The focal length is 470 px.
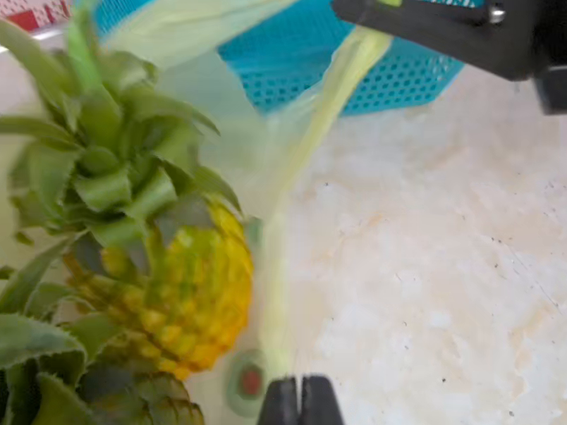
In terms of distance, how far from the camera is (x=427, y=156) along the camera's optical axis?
0.432 meters

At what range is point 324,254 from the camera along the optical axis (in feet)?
1.240

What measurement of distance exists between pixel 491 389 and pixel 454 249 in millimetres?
97

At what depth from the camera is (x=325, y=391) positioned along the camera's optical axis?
95 mm

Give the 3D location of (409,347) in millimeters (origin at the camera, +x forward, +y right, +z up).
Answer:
(345, 88, -85)

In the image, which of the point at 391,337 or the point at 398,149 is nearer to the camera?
the point at 391,337

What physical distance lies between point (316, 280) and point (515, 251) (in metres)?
0.164

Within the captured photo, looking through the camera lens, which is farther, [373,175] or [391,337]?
[373,175]

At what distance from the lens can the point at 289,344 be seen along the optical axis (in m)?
0.343

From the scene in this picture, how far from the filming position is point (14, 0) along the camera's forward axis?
0.502m

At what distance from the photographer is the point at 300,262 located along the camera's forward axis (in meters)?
0.373

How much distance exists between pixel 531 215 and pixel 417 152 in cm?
10.7

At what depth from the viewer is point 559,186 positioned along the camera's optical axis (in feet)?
1.385

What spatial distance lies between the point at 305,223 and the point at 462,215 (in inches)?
5.29

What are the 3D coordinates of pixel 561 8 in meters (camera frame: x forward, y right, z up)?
(0.146, 0.092, 0.063)

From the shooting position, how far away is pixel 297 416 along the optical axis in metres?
0.088

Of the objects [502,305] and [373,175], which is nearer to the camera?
[502,305]
